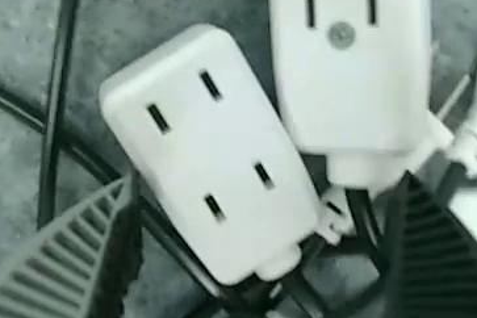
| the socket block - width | 0.030 m |
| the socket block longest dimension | 0.056 m |
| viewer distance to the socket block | 0.118 m |
